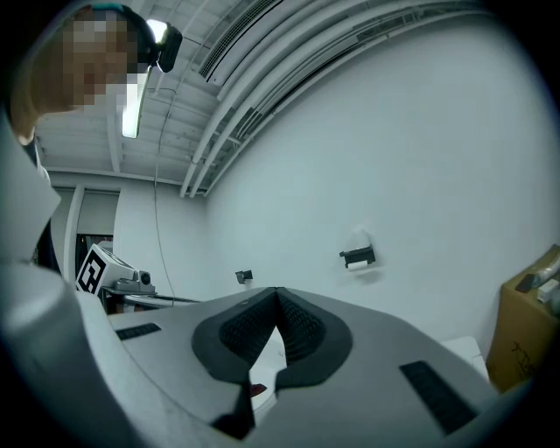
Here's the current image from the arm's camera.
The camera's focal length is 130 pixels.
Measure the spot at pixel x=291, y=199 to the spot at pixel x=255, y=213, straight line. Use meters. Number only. 0.5
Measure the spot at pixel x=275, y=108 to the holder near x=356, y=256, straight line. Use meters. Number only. 1.6
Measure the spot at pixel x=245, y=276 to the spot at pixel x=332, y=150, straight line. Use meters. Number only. 1.4
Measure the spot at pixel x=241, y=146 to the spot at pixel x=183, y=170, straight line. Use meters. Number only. 1.4
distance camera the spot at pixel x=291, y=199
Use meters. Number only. 1.1
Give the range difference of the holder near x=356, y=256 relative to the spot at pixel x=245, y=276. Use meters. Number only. -0.6
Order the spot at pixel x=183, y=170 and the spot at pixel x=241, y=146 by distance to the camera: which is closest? spot at pixel x=241, y=146
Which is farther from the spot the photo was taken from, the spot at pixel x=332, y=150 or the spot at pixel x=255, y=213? spot at pixel x=255, y=213
